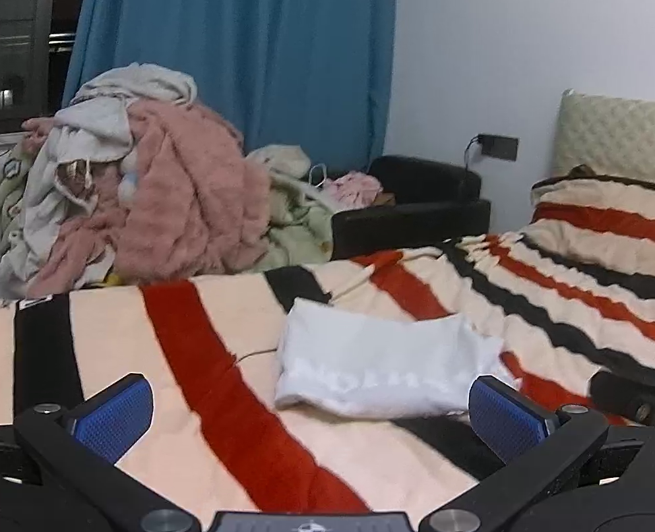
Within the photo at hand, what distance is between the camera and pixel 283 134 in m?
2.010

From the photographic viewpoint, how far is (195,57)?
170.9 centimetres

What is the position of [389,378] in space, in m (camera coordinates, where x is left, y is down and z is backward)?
(-0.071, 0.127, -0.548)

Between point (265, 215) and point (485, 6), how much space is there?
1.213 metres

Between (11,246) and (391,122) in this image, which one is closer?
(11,246)

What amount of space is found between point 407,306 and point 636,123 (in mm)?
1049

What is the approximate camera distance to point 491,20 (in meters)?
1.677

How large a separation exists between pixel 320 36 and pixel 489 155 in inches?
34.37

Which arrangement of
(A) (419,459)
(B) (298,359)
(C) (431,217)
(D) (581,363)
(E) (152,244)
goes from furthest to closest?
(C) (431,217) > (E) (152,244) > (D) (581,363) > (B) (298,359) > (A) (419,459)

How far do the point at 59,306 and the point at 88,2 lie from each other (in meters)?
1.275

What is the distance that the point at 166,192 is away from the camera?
122.2 centimetres

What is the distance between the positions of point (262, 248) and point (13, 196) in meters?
0.807

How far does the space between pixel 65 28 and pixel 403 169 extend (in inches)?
59.43

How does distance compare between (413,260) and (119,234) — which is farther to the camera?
(119,234)

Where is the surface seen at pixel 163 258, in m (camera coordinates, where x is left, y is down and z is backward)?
(0.411, -0.018, -1.197)

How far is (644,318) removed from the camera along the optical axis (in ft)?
2.769

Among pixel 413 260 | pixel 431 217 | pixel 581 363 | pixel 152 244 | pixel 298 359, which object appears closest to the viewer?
pixel 298 359

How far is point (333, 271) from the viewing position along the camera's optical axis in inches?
36.30

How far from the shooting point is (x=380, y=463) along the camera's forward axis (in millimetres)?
479

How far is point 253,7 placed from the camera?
1748mm

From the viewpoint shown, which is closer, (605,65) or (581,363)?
(581,363)

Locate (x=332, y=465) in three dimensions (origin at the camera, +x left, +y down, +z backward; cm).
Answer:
(-0.5, 20.1, -46.9)

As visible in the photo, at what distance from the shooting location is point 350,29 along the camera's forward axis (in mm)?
2022
